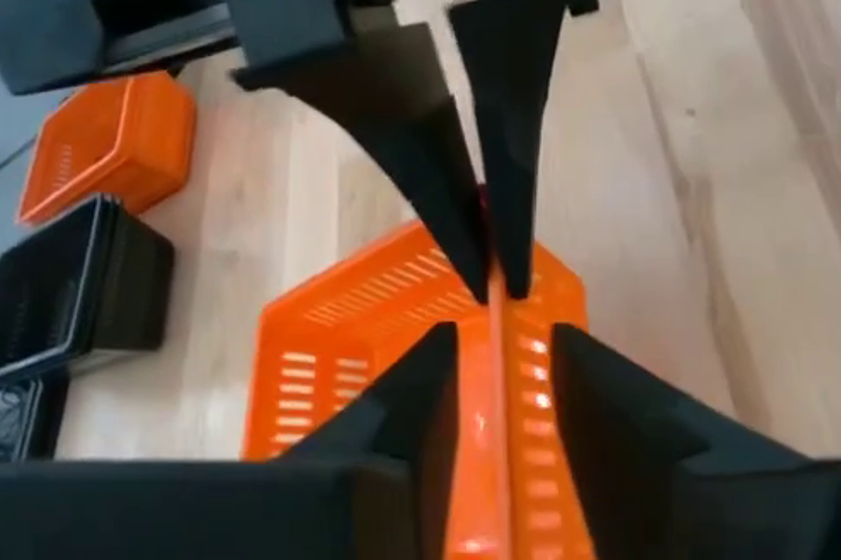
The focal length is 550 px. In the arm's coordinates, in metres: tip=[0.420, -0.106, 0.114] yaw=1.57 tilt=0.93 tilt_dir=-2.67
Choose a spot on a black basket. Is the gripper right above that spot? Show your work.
Black basket: pixel (84, 278)
Going straight down, the gripper lands at: (658, 433)
Gap right in the image ≈ -0.327 m
Gap up in the image ≈ 0.110 m
Image right, in the arm's axes = (cos(yaw), sin(yaw)) = (cos(1.57), sin(1.57)) = (0.001, 1.000)
Image up, in the arm's axes = (-sin(yaw), cos(yaw)) = (-1.000, 0.001)
Move = gap right × image right + gap up × image up = -0.327 × (0.001, 1.000) + 0.110 × (-1.000, 0.001) = (-0.110, -0.327) m
Goal = tip + move = (0.420, -0.106) + (-0.110, -0.327) = (0.310, -0.433) m
Distance to move = √((-0.110)² + (-0.327)²) = 0.345 m
Lined up (within 0.02 m)? 0.345 ≥ 0.02, so no
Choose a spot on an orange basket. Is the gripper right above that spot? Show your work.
Orange basket: pixel (140, 114)
Going straight down, the gripper lands at: (658, 433)
Gap right in the image ≈ -0.336 m
Gap up in the image ≈ 0.252 m
Image right, in the arm's axes = (cos(yaw), sin(yaw)) = (cos(1.57), sin(1.57)) = (0.001, 1.000)
Image up, in the arm's axes = (-sin(yaw), cos(yaw)) = (-1.000, 0.001)
Move = gap right × image right + gap up × image up = -0.336 × (0.001, 1.000) + 0.252 × (-1.000, 0.001) = (-0.252, -0.336) m
Goal = tip + move = (0.420, -0.106) + (-0.252, -0.336) = (0.168, -0.442) m
Distance to move = √((-0.252)² + (-0.336)²) = 0.420 m
Lined up (within 0.02 m)? 0.420 ≥ 0.02, so no
